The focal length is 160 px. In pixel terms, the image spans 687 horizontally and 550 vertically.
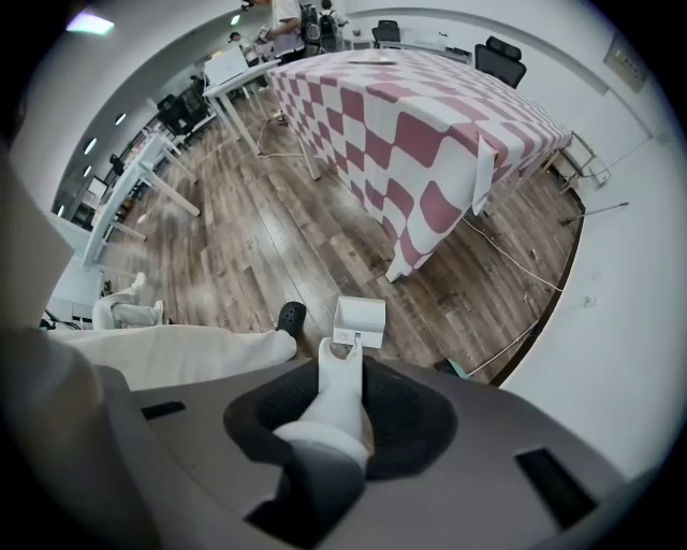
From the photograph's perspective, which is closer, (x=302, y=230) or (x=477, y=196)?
(x=477, y=196)

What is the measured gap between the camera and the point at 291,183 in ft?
3.582

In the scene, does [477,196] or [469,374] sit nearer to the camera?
[477,196]

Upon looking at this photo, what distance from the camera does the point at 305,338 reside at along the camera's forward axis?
806 millimetres

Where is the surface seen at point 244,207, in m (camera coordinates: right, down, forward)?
(-0.764, -0.556, 1.091)

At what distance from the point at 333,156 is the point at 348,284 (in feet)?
1.918

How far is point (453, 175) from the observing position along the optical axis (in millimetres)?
167

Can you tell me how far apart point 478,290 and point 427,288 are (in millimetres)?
316

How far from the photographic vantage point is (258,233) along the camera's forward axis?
1.005 metres

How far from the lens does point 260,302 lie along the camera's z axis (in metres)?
0.882

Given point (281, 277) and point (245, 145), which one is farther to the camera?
point (245, 145)

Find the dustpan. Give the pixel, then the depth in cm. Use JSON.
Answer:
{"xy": [360, 321], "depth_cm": 76.8}

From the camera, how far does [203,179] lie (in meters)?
1.333

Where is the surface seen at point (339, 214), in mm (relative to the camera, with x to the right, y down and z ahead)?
(-17, -404, 966)

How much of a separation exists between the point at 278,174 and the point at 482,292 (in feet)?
5.431

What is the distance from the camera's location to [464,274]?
78.7cm

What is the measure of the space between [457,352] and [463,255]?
0.545m

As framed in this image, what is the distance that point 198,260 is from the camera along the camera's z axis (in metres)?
1.030
